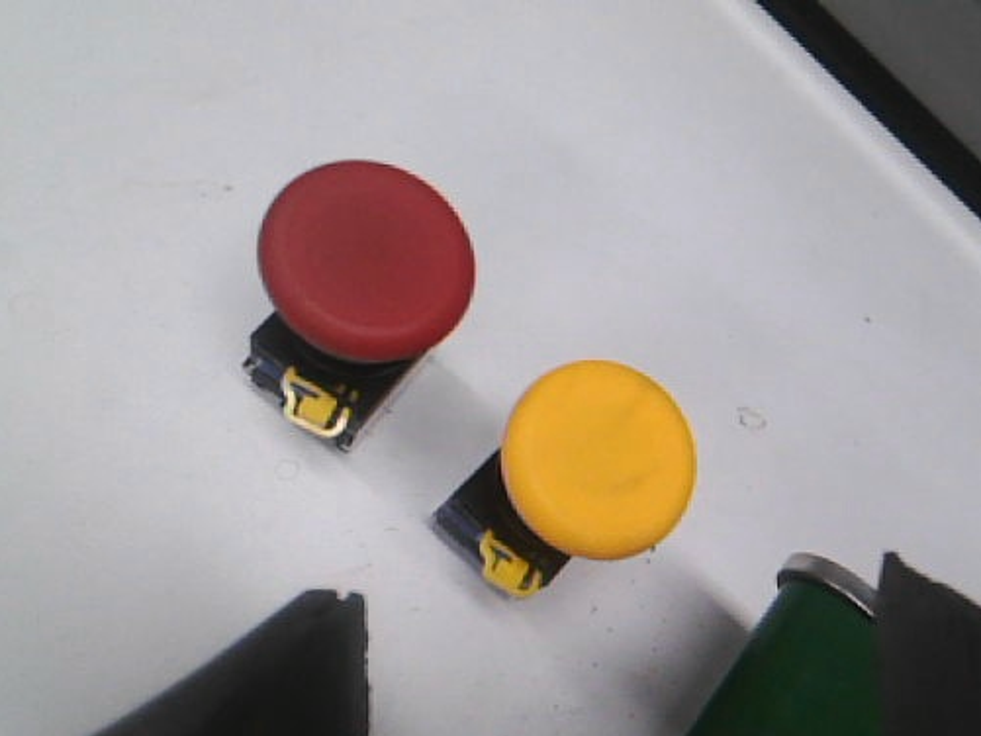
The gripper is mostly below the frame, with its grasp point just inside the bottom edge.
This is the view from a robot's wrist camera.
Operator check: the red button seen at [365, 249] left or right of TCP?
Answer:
left
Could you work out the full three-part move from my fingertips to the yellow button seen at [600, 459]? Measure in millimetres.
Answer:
left by 2 mm, up by 4 mm and forward by 69 mm
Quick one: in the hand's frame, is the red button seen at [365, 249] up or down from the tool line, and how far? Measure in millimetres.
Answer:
up by 41 mm
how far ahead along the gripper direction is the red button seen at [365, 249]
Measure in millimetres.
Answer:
78 mm
